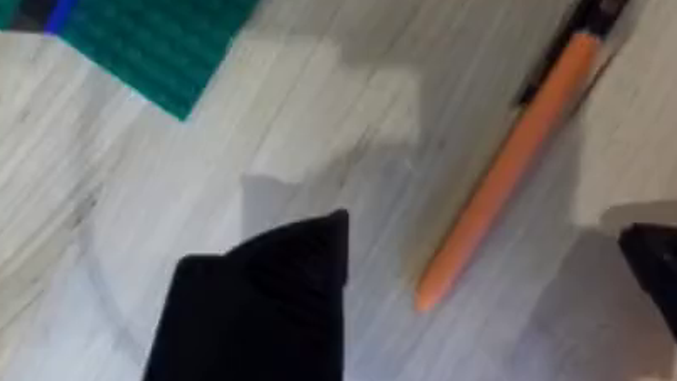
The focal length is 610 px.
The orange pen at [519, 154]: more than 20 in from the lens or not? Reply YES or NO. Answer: NO
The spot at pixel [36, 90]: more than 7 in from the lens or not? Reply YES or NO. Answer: YES
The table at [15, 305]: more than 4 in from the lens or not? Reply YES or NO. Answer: YES
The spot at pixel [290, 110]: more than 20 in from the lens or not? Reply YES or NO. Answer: NO
